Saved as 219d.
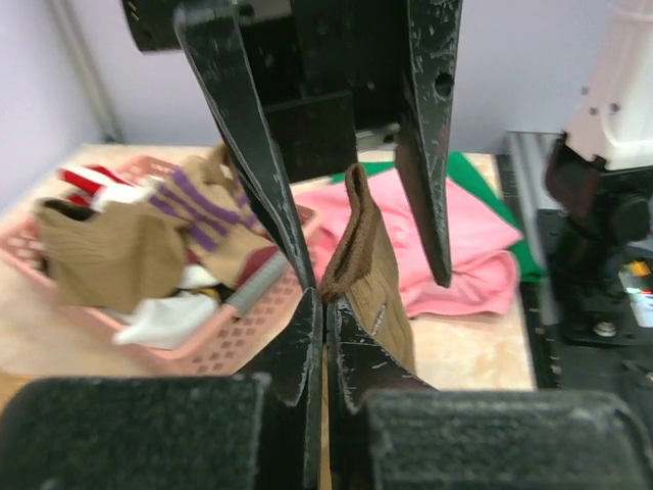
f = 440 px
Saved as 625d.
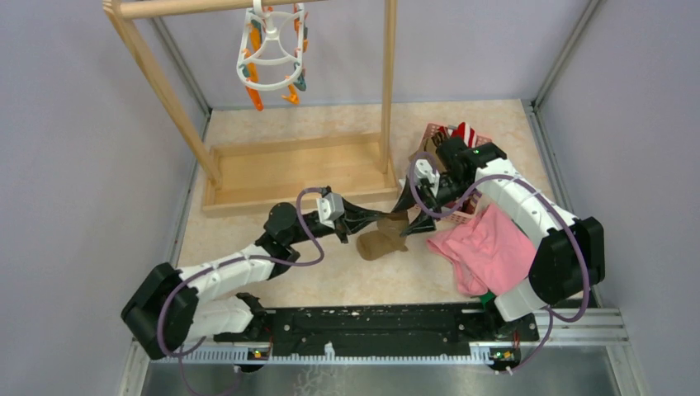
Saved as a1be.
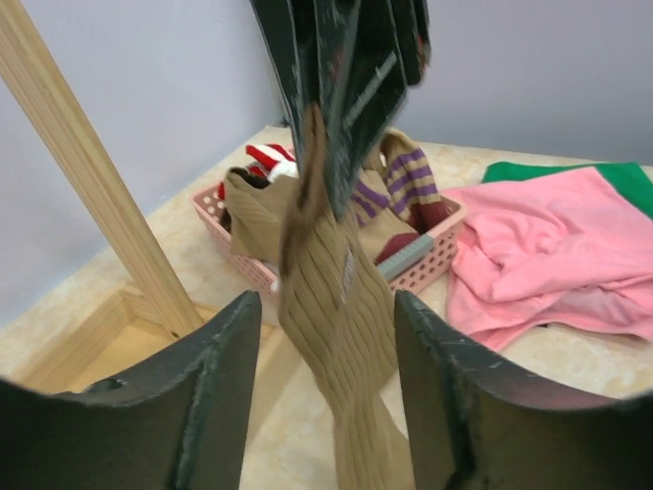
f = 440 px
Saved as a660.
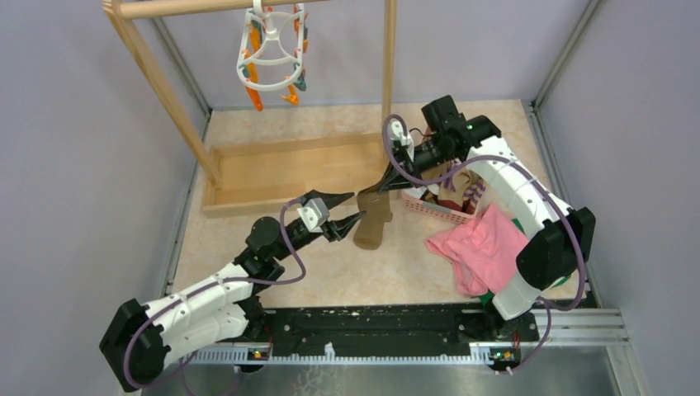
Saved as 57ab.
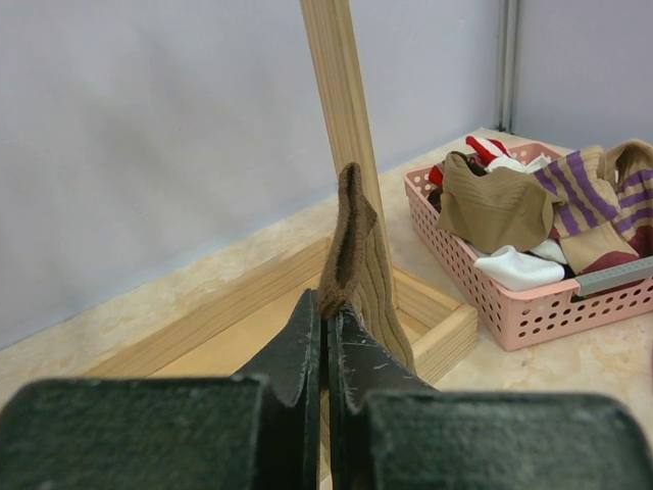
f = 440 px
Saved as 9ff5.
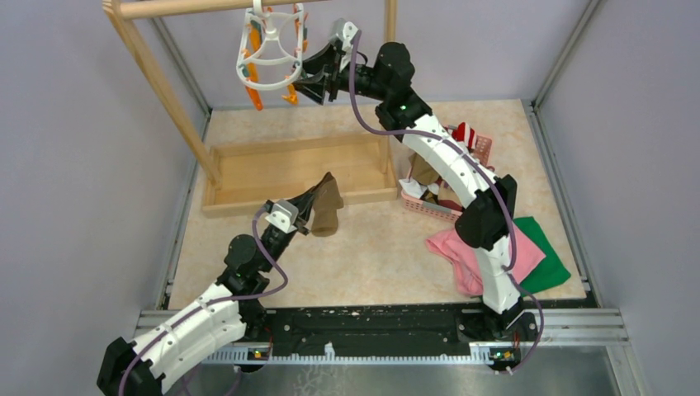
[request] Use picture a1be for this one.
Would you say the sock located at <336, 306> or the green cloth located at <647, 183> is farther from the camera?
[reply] the green cloth
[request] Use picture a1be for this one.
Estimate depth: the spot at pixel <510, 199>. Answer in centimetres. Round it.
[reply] 50 centimetres
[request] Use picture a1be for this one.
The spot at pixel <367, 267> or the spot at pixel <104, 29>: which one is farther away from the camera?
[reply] the spot at pixel <104, 29>
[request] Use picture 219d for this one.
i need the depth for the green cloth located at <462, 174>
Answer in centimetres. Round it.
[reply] 57 centimetres
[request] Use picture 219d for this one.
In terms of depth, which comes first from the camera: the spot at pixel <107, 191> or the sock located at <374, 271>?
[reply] the sock located at <374, 271>
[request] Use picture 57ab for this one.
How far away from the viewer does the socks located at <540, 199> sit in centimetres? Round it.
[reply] 43 centimetres
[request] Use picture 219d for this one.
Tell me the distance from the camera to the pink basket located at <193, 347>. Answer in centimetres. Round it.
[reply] 33 centimetres
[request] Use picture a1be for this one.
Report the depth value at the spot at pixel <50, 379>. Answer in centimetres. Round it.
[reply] 44 centimetres
